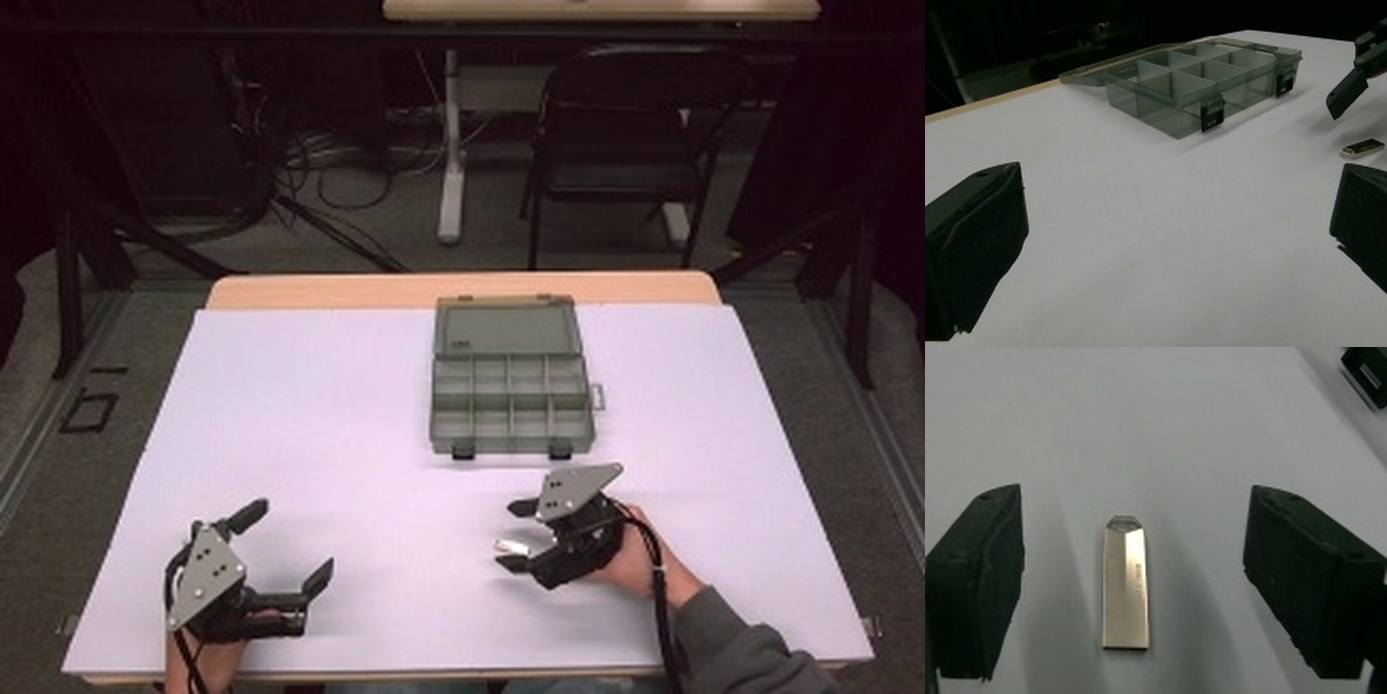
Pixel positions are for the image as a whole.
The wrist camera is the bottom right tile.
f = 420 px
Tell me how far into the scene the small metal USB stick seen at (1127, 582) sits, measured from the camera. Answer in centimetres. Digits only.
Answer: 11.8
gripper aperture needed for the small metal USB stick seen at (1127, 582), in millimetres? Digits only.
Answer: 12
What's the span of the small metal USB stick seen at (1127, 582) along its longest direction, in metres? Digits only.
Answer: 0.038
